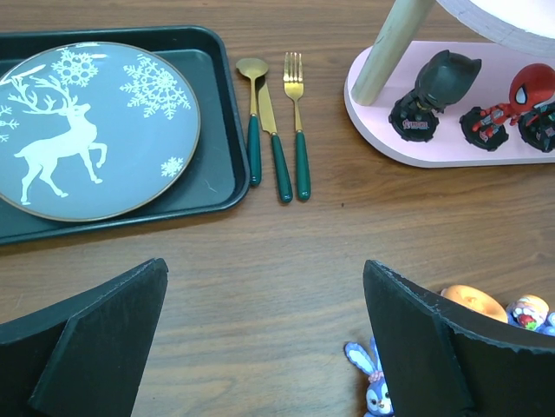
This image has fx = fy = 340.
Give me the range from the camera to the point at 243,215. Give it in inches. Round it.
14 inches
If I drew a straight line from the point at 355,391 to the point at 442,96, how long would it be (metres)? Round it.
0.28 metres
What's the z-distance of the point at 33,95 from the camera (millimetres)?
350 millimetres
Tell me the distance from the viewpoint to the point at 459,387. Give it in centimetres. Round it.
7 centimetres
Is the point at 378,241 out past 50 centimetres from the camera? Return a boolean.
false
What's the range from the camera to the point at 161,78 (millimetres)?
375 millimetres
